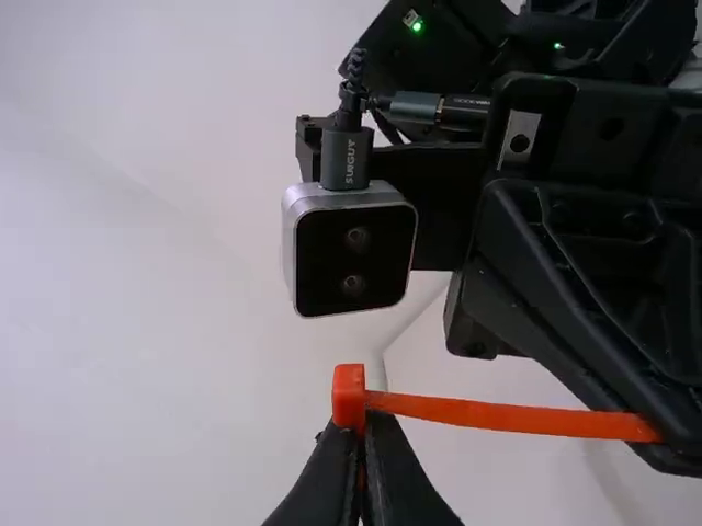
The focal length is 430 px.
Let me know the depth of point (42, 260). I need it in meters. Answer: about 0.541 m
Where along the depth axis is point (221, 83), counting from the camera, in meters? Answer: about 0.790 m
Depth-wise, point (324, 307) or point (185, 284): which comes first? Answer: point (324, 307)
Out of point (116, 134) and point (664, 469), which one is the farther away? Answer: point (116, 134)
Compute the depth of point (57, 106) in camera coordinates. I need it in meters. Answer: about 0.790 m
